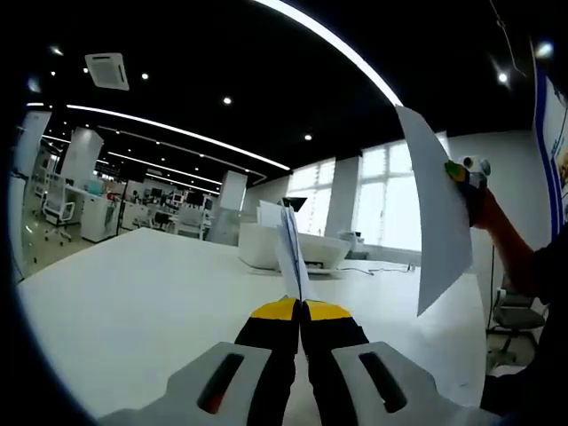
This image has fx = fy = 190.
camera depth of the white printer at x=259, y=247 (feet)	2
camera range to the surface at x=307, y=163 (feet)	16
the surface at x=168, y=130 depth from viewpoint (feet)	12
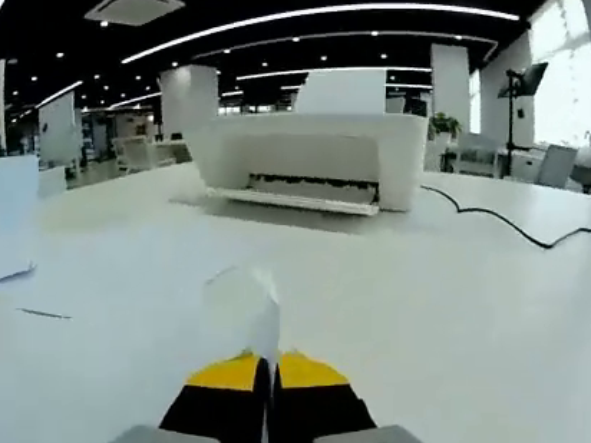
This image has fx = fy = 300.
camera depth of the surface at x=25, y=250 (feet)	1
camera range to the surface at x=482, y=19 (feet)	11
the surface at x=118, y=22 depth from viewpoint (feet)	9
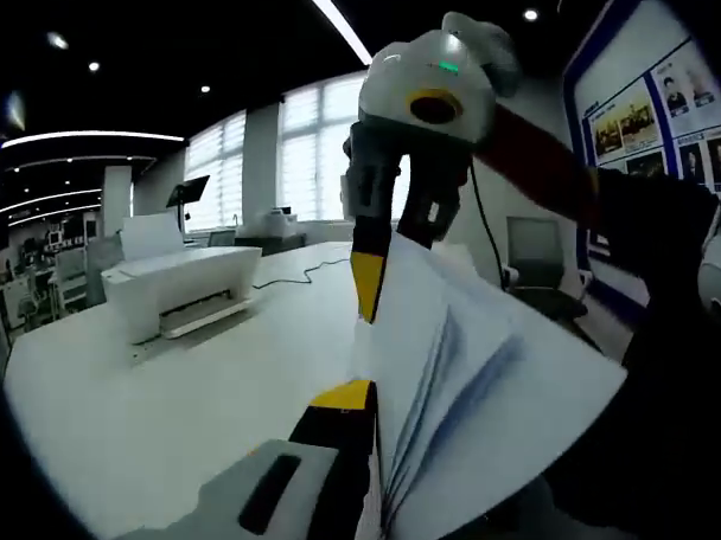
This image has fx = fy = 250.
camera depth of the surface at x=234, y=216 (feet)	10
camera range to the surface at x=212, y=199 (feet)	11
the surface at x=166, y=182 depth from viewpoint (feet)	13
